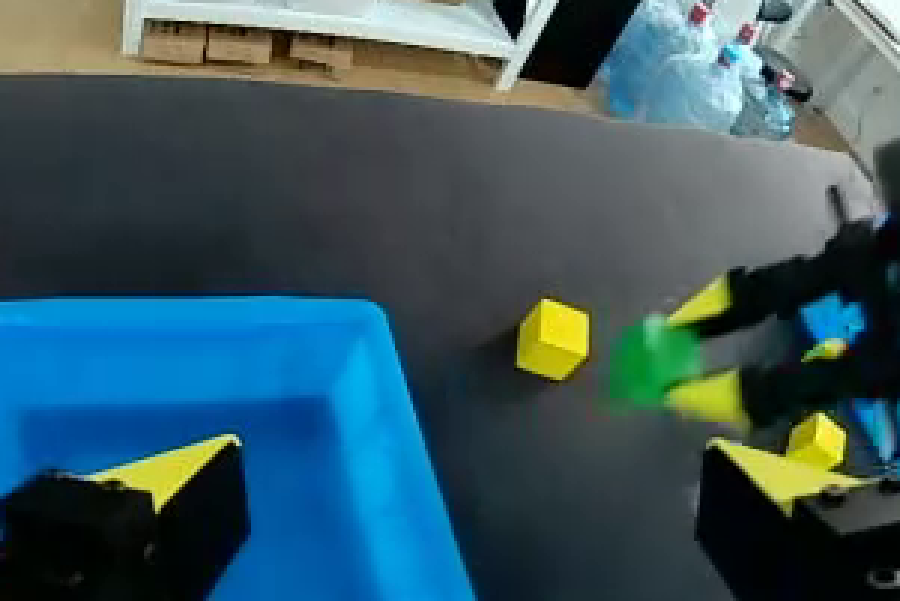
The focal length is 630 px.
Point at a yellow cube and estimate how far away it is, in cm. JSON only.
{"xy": [551, 339], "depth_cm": 33.4}
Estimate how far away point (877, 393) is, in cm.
20.3
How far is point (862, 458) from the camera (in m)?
0.403
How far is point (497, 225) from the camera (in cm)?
41.8
